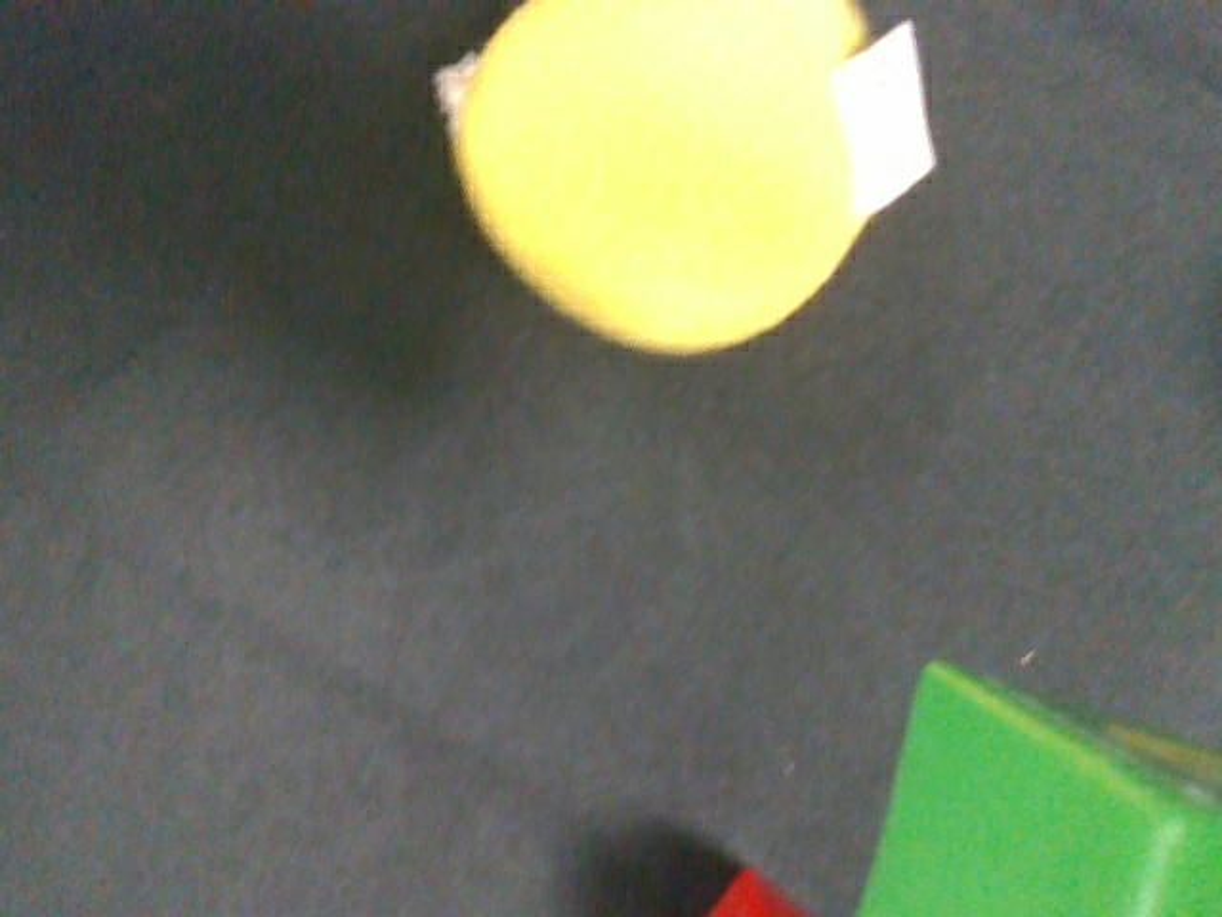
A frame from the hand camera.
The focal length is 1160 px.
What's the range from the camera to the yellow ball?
~17.7 cm
